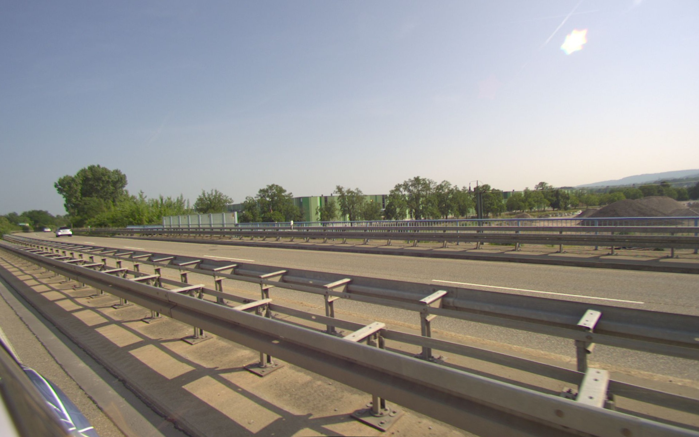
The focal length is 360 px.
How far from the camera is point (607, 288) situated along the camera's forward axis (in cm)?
738

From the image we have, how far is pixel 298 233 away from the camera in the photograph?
64.1ft

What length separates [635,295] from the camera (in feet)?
22.1

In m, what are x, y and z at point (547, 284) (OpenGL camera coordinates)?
(4.44, -1.44, -7.95)

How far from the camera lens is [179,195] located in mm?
65437

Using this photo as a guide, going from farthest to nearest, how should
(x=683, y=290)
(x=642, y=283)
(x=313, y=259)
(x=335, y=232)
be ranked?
(x=335, y=232)
(x=313, y=259)
(x=642, y=283)
(x=683, y=290)

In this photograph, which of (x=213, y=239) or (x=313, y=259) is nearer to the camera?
(x=313, y=259)

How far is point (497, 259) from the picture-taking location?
11907 millimetres

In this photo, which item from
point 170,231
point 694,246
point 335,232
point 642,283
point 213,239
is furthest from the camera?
point 170,231

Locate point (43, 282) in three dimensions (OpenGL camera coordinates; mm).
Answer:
(-7404, -1561, -8934)

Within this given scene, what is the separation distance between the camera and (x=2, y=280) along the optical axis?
989 centimetres

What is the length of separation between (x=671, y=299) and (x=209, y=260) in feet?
46.5

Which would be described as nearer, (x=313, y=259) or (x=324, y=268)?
(x=324, y=268)

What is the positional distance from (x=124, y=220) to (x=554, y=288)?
2363 inches

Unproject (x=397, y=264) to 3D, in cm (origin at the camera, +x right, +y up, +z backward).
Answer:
(176, -153, -1208)

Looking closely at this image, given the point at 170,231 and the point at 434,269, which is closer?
the point at 434,269

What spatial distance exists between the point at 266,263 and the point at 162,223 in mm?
30834

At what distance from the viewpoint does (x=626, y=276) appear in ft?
28.4

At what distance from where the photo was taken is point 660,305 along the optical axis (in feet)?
19.9

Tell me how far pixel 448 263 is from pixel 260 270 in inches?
240

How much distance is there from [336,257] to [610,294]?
954cm

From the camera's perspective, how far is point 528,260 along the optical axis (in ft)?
36.9

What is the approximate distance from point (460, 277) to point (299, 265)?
5503mm
